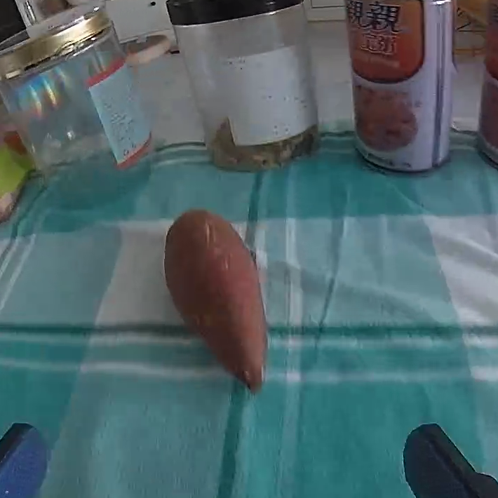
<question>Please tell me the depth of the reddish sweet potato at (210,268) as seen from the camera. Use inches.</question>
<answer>It's about 6.8 in away.</answer>
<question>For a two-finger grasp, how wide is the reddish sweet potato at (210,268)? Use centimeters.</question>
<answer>It's about 3.4 cm across.</answer>
